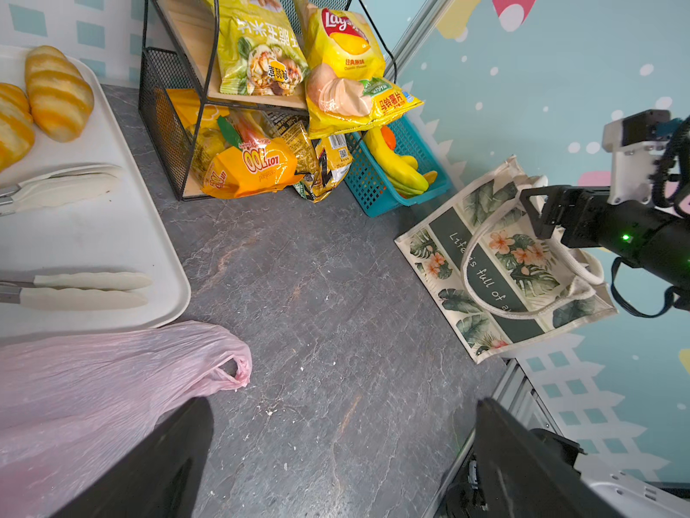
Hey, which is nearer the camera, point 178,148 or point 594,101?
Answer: Point 178,148.
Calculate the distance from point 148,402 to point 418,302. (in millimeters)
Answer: 468 mm.
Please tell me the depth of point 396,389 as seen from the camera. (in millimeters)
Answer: 470 mm.
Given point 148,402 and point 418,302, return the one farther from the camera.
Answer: Point 418,302.
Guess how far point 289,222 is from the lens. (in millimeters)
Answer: 494 mm.
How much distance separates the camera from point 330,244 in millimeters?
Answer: 527 mm.
